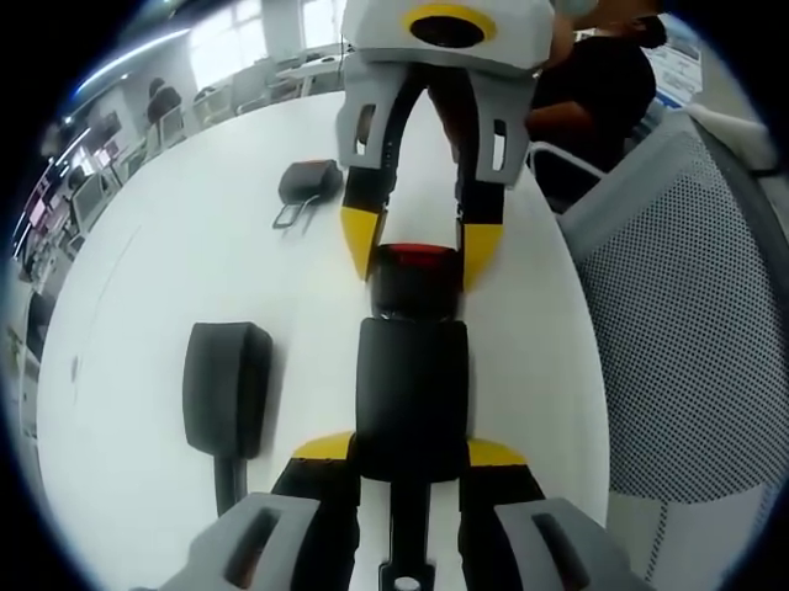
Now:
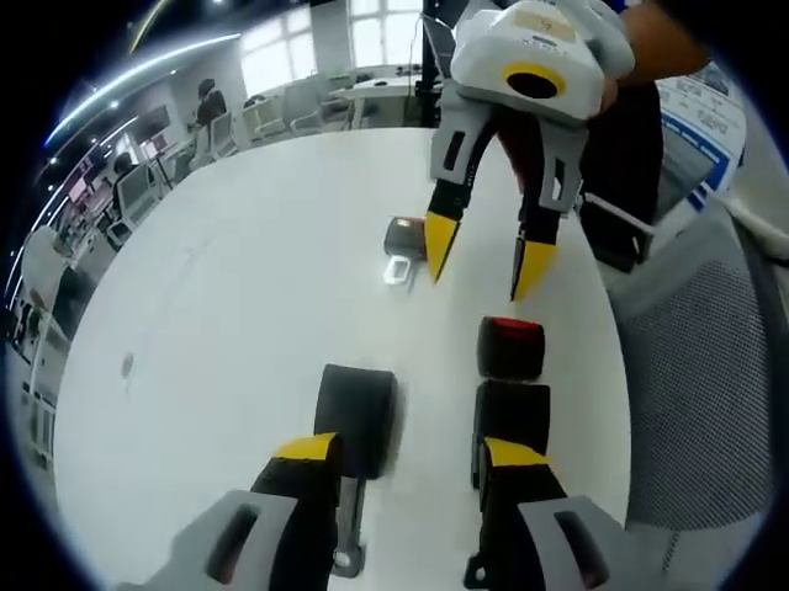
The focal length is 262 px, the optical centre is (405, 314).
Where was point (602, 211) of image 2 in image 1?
[557, 159]
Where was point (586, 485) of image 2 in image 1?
[556, 467]
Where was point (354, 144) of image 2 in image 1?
[282, 112]
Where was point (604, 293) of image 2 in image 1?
[555, 222]
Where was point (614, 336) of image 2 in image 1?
[573, 269]
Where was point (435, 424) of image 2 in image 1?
[321, 388]
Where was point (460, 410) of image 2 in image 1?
[353, 369]
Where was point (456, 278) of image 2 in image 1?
hidden
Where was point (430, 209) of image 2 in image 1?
moved
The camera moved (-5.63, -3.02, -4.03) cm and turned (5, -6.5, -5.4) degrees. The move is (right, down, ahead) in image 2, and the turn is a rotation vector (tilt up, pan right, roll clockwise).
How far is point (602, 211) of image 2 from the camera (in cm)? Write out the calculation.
Same point in image 1: (557, 159)
Lens distortion: too large to triangulate
Depth ≈ 52.5 cm
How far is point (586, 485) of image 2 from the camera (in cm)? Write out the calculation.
Same point in image 1: (556, 467)
Lens distortion: too large to triangulate
Depth ≈ 13.5 cm
